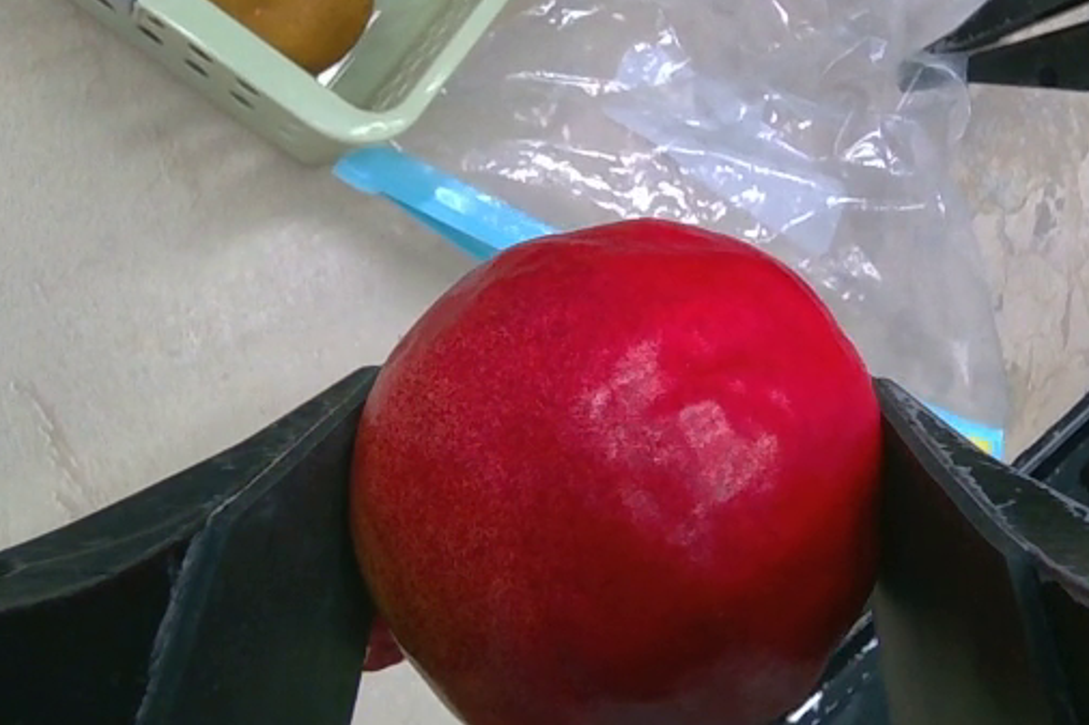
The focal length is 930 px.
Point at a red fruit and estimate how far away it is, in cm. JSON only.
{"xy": [616, 448], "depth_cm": 10.0}
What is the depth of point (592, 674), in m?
0.098
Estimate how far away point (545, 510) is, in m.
0.099
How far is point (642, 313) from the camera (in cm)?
10.9
